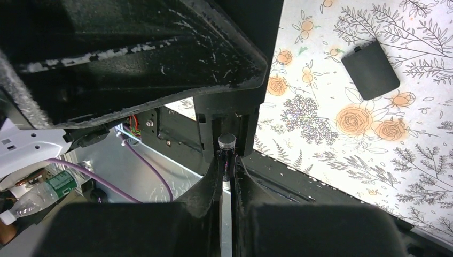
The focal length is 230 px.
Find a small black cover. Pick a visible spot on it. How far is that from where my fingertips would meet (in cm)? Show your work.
Where the fingertips would meet: at (227, 159), depth ≈ 14.9 cm
Small black cover: at (367, 64), depth ≈ 24.7 cm
Ahead = object depth - fingertip depth = 24.7 - 14.9 = 9.8 cm
Right of the fingertips ≈ 15.0 cm
Down from the fingertips ≈ -9.0 cm
Distance = √(ahead² + right² + down²) = √(9.8² + 15.0² + (-9.0)²) = 20.1 cm
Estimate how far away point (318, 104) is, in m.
0.300
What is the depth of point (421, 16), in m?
0.216
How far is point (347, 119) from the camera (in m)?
0.291
